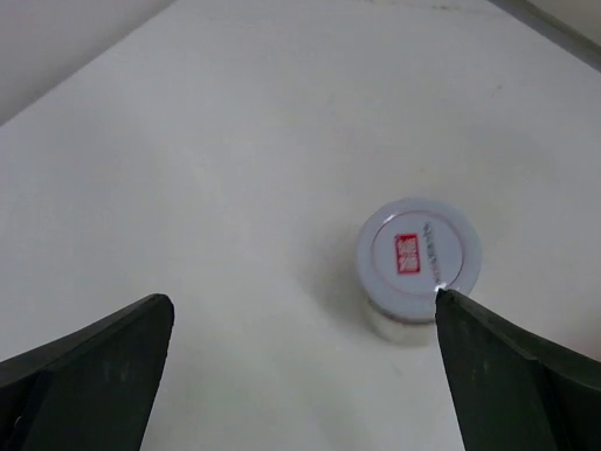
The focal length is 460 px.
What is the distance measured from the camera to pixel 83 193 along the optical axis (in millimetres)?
388

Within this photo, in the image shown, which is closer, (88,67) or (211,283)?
(211,283)

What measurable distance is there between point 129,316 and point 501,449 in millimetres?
95

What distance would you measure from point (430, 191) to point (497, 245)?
6.1cm

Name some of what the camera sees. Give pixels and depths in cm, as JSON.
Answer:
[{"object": "grey-lidded spice jar", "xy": [419, 256], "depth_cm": 21.9}]

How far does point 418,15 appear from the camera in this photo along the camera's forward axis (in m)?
0.40

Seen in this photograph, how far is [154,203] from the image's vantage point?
1.219 feet

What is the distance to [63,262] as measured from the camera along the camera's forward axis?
1.200ft

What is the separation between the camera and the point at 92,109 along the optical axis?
1.388 ft

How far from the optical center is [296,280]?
1.067ft

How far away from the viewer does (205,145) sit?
38.5 centimetres

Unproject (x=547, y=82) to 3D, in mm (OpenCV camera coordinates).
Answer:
(192, -111, 352)

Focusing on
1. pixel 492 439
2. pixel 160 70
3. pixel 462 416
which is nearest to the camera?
pixel 492 439

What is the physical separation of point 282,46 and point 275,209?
0.16 metres

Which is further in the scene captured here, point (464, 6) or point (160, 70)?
point (160, 70)

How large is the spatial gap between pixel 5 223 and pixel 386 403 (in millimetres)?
337

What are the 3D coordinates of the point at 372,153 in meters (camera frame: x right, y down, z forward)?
(0.055, -0.055, 0.354)

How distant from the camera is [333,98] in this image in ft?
1.25
